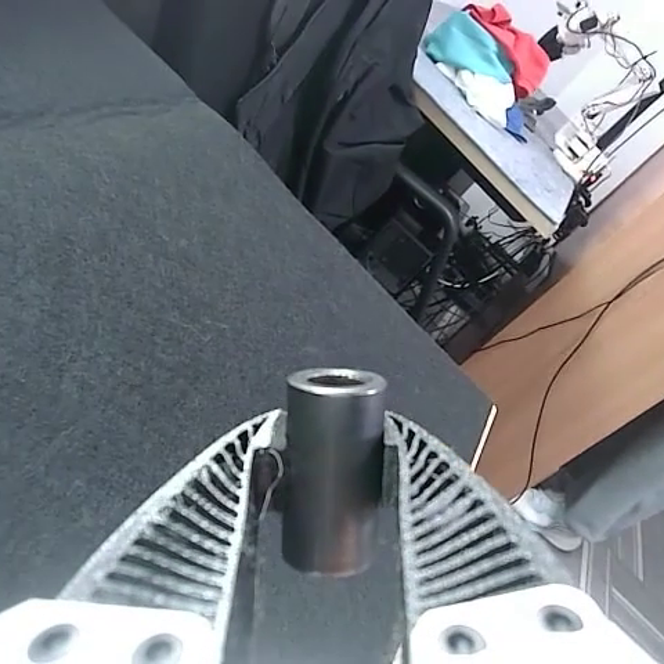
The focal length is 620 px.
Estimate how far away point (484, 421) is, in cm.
39.2
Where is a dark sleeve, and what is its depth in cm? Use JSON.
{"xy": [331, 498], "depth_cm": 12.1}
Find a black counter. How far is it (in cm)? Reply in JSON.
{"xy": [54, 277], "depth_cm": 25.3}
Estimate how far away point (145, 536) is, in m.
0.092
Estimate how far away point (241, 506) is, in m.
0.102
